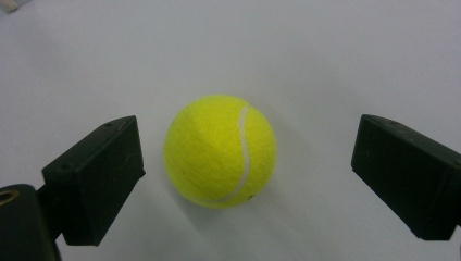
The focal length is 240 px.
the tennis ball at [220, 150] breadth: 6 centimetres
